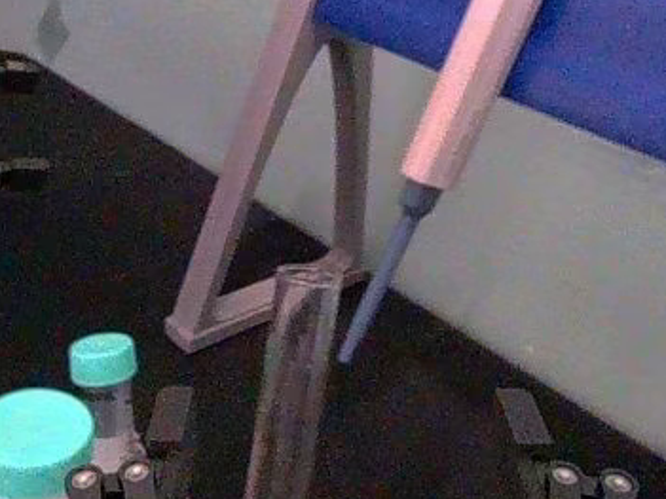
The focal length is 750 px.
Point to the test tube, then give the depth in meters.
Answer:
(291,412), 0.209 meters

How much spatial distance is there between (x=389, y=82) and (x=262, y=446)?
36.3 cm

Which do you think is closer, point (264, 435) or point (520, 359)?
point (264, 435)

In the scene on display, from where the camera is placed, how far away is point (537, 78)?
0.318 meters

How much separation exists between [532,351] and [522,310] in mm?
28

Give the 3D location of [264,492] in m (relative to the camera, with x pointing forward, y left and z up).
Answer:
(0.216, 0.019, -0.068)

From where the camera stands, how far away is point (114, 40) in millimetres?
745

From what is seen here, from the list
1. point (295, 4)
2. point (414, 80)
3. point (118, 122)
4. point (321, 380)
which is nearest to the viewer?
point (321, 380)

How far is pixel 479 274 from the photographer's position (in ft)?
1.692

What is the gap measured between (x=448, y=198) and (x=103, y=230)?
257mm

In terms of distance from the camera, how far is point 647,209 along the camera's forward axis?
428 mm

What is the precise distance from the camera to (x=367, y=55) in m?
0.444

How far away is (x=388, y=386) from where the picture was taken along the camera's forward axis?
467mm

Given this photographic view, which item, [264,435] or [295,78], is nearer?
[264,435]

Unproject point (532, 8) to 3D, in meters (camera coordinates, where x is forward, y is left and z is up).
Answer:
(0.304, -0.083, 0.100)

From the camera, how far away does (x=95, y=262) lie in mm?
523

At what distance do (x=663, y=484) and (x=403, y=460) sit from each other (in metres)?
0.150

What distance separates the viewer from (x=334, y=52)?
441 millimetres
